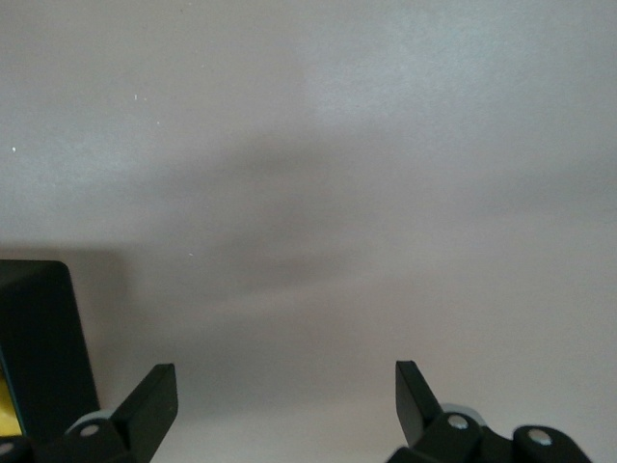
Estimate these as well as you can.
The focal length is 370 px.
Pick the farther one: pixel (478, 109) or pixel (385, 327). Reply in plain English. I think pixel (385, 327).
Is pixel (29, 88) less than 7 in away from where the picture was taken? nope
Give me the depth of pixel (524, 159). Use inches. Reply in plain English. It's about 12.7 in away.
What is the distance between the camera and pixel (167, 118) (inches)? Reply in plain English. The camera is 13.5 in from pixel (167, 118).
